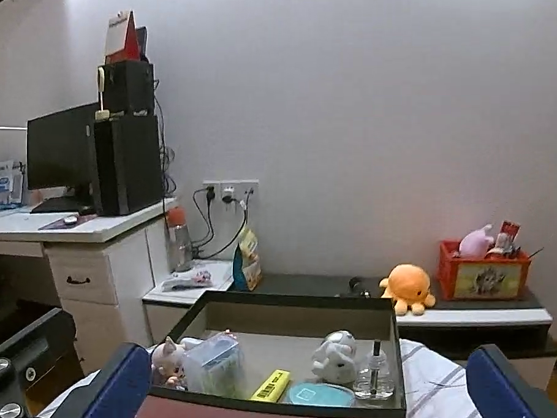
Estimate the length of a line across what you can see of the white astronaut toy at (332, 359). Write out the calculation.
Real size ≈ 5.0 cm
Endpoints: (311, 359), (355, 359)
Apparent size = 355 - 311 = 44 px
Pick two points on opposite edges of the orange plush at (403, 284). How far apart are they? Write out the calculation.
Real size ≈ 18.1 cm
Endpoints: (391, 270), (426, 310)
Apparent size = √((426 - 391)² + (310 - 270)²) = 53 px
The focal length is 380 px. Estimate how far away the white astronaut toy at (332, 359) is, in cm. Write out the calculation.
Distance = focal length · real size / apparent size = 380 · 5.0 / 44 = 43.2 cm
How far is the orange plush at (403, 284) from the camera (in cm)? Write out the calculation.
Distance = focal length · real size / apparent size = 380 · 18.1 / 53 = 129.8 cm
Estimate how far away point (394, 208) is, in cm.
142.5
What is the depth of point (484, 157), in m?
1.313
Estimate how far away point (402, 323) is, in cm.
115.0
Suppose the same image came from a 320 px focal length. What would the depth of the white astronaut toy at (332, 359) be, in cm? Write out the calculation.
Distance = focal length · real size / apparent size = 320 · 5.0 / 44 = 36.4 cm
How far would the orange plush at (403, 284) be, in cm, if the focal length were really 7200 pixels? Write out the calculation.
Distance = focal length · real size / apparent size = 7200 · 18.1 / 53 = 2458.9 cm
